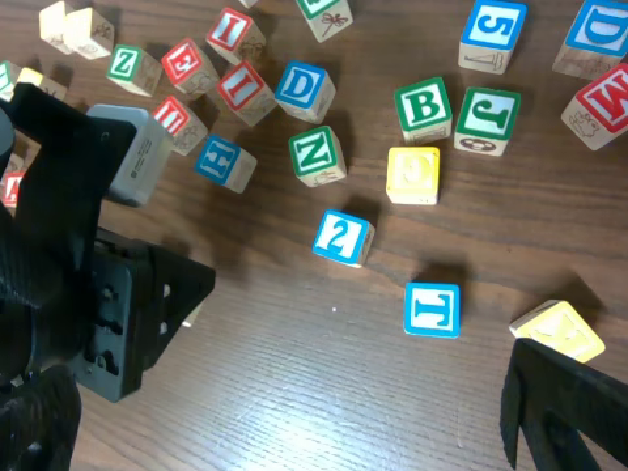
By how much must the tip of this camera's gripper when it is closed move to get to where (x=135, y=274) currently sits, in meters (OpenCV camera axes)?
(-0.068, -0.018, 0.080)

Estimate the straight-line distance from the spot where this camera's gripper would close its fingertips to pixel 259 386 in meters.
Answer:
0.226

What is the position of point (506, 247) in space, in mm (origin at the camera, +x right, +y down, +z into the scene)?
(119, 8, 274)

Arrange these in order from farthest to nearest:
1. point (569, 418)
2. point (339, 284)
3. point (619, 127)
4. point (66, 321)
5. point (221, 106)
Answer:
point (221, 106)
point (339, 284)
point (619, 127)
point (66, 321)
point (569, 418)

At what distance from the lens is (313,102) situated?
0.949ft

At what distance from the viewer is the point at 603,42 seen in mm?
246

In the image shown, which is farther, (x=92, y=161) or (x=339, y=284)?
(x=339, y=284)

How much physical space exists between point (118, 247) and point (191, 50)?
0.656 ft

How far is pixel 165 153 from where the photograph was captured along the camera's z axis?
7.94 inches

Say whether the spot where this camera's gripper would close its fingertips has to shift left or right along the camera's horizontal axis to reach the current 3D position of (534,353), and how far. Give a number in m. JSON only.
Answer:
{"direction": "right", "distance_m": 0.053}

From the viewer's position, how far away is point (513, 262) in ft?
0.894

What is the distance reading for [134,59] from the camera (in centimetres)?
33.8

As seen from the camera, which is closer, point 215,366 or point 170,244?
point 215,366

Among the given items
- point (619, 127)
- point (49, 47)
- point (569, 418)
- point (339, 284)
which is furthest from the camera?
point (49, 47)

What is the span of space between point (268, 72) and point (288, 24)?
4.2cm

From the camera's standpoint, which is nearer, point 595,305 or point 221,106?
point 595,305

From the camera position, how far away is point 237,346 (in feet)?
1.030

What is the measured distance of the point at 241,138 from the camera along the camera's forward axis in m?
0.336

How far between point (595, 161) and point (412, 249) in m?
0.119

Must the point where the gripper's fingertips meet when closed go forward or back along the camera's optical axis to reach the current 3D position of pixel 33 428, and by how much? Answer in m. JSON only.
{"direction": "back", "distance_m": 0.020}

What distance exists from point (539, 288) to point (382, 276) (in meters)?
0.093

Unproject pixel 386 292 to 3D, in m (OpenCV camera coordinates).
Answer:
(0.048, 0.038, 0.290)

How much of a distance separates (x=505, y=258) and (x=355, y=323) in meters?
0.104

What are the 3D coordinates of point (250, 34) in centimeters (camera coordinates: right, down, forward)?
(-4.9, -15.2, 31.7)

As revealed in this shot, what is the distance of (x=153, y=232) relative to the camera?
34.7 centimetres

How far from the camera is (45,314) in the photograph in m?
0.162

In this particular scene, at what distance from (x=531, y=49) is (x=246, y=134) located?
0.205 metres
